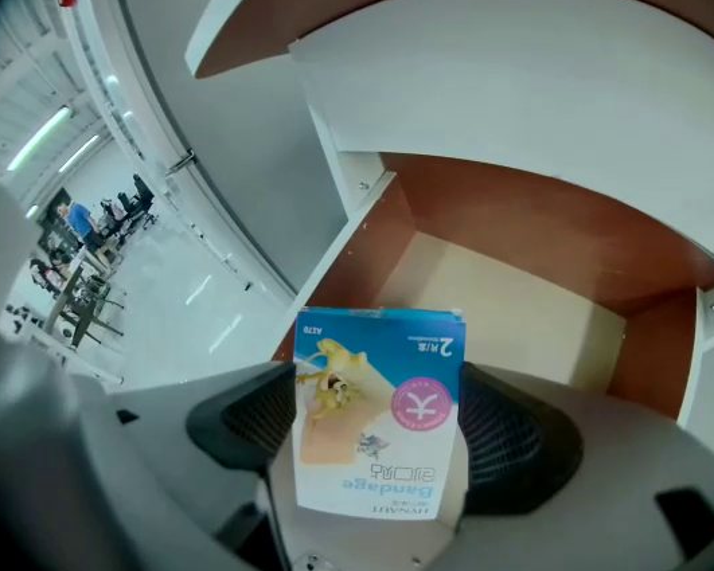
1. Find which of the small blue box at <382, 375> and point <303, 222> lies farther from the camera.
point <303, 222>
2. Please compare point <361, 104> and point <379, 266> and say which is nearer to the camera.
point <361, 104>
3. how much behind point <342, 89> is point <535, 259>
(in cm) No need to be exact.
7 cm
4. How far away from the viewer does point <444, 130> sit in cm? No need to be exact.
8 cm
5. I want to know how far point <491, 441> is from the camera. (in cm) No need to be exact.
5 cm
